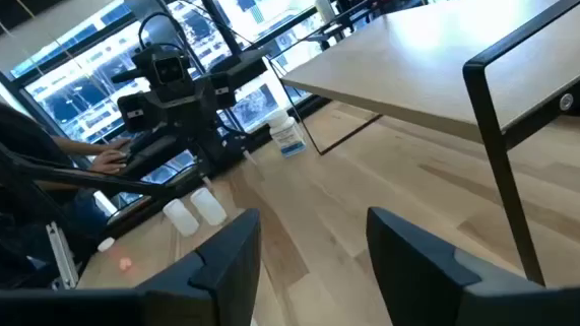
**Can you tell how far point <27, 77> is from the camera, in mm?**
approx. 2780 millimetres

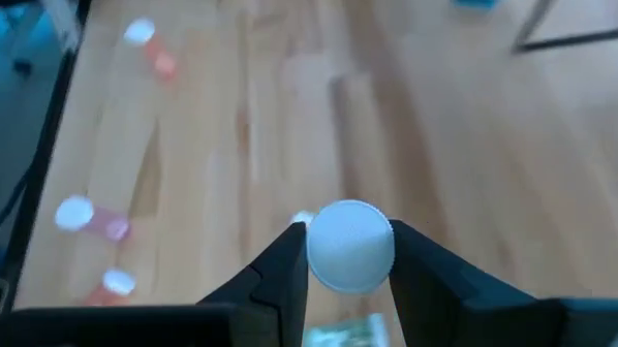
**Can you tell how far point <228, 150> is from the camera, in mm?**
approx. 342 millimetres

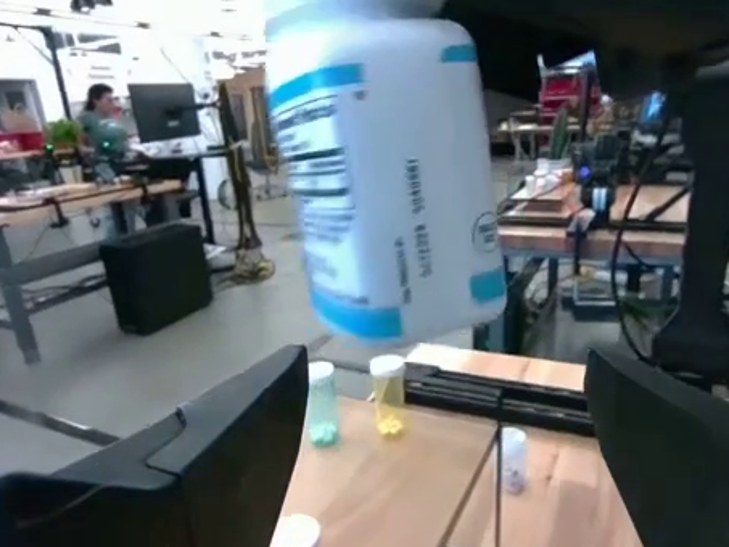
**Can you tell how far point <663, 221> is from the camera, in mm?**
approx. 1566 millimetres

